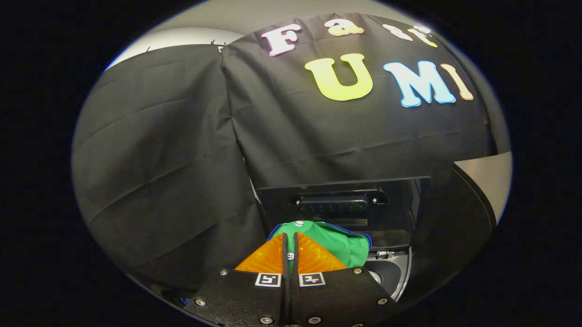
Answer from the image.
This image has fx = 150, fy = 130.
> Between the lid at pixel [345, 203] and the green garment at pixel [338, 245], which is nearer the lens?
The green garment, by the look of it.
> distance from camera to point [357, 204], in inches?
Around 9.6 in.
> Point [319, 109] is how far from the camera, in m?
It's 0.683 m away.
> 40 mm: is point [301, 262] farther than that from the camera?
Yes
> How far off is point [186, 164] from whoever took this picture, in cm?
55.2 cm.
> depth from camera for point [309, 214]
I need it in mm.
Roughly 298 mm.
